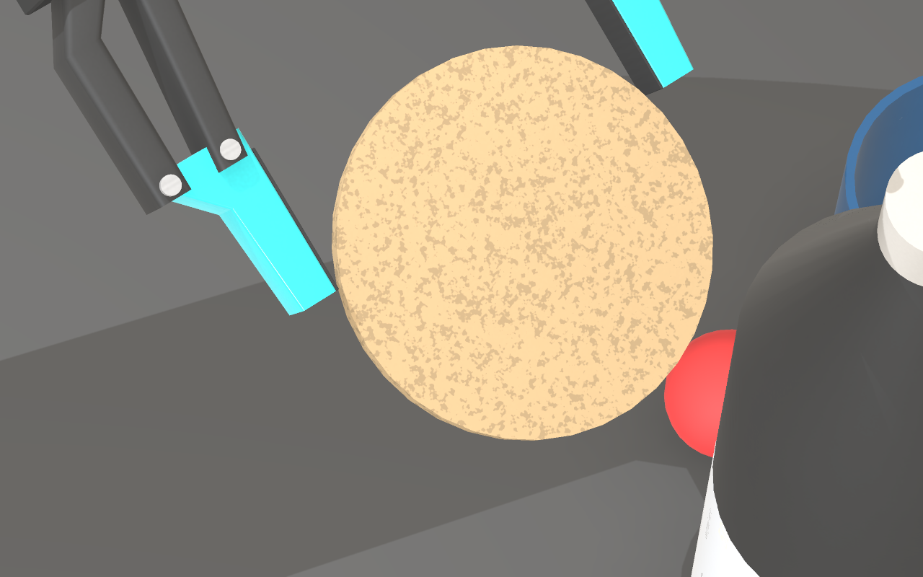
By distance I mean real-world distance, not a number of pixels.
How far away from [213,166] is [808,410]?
201 mm

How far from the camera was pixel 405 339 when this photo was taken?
2.352 feet

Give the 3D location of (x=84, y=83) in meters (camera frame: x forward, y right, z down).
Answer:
(0.695, -0.079, -0.043)

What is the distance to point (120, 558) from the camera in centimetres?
108.3

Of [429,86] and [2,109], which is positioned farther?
[2,109]

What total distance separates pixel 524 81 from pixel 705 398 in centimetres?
35.6

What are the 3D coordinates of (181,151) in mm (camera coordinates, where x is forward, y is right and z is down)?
(1155, -97, -47)

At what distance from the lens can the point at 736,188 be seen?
1151mm

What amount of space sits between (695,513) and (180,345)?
0.182 meters

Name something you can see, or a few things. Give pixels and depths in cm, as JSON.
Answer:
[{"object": "coaster", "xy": [522, 243], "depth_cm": 72.6}]

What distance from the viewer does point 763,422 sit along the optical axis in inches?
33.42

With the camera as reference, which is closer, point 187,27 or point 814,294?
point 187,27

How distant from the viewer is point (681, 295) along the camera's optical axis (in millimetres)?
736

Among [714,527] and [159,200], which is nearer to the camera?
[159,200]

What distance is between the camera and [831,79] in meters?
1.172

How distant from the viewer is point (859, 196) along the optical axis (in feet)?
3.598

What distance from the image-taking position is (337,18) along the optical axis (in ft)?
3.877

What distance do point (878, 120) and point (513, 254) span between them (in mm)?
354
